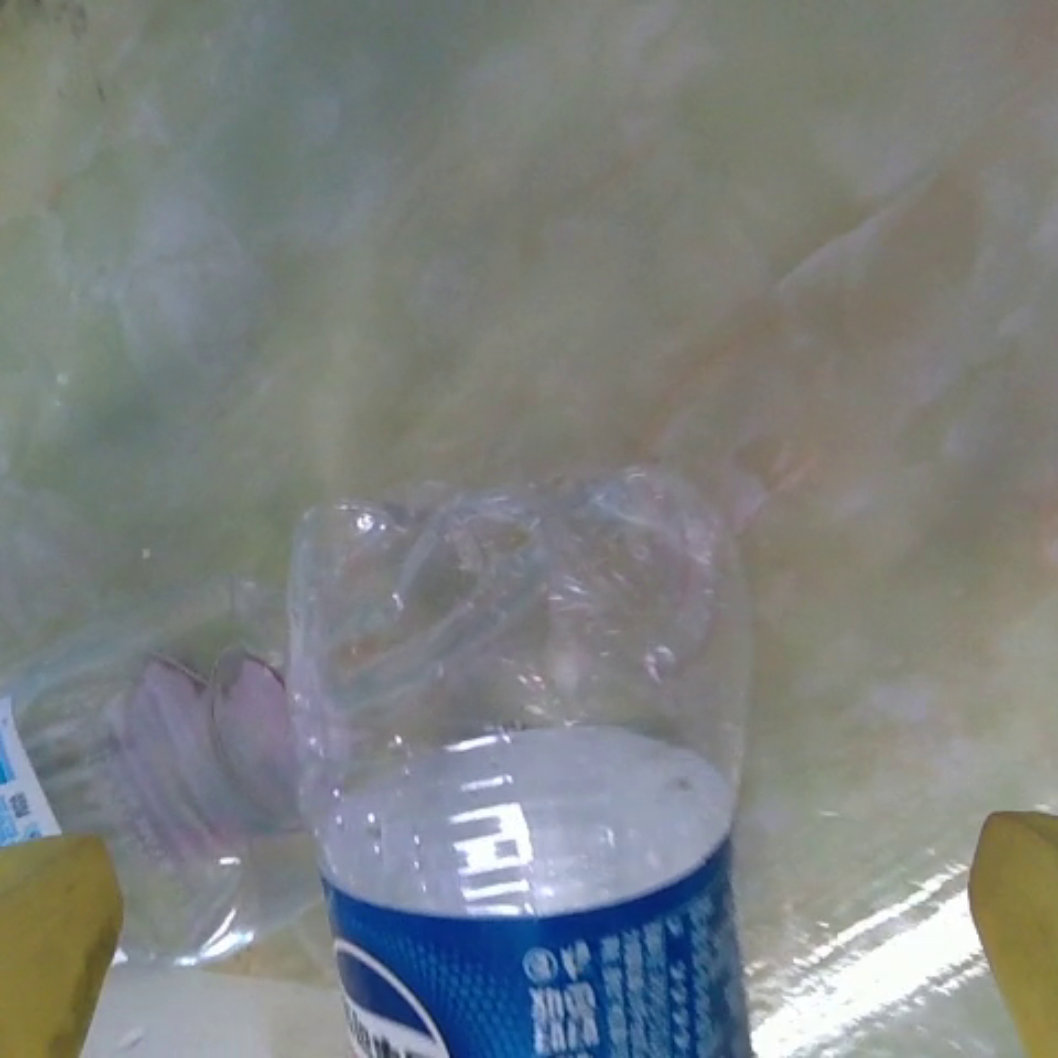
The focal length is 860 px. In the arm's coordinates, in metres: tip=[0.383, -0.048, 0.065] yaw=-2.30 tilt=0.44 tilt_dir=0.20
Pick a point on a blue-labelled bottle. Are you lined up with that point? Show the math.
Blue-labelled bottle: at (521, 838)
Going straight down, the gripper lands at: (553, 849)
Gap right in the picture ≈ -0.003 m
Gap up in the picture ≈ 0.001 m
Picture right, in the arm's axes = (cos(yaw), sin(yaw)) = (cos(-2.30), sin(-2.30)) = (-0.666, -0.746)
Picture up, in the arm's axes = (-sin(yaw), cos(yaw)) = (0.746, -0.666)
Move = gap right × picture right + gap up × picture up = -0.003 × (-0.666, -0.746) + 0.001 × (0.746, -0.666) = (0.003, 0.002) m
Target = tip + move = (0.383, -0.048) + (0.003, 0.002) = (0.386, -0.046) m
Distance to move = √(0.003² + 0.002²) = 0.004 m
Lined up (within 0.02 m)? 0.004 < 0.02, so yes
